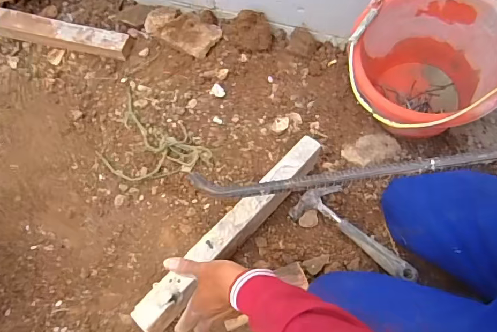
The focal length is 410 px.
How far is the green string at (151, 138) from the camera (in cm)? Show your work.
Edges: (127, 93), (211, 159)
Actual span: about 21.7 cm
Span in pixels = sqrt((211 - 127)^2 + (159 - 93)^2) = 107 px
Distance from the camera = focal length * actual span / span in pixels = 410 * 21.7 / 107 = 83.1 cm
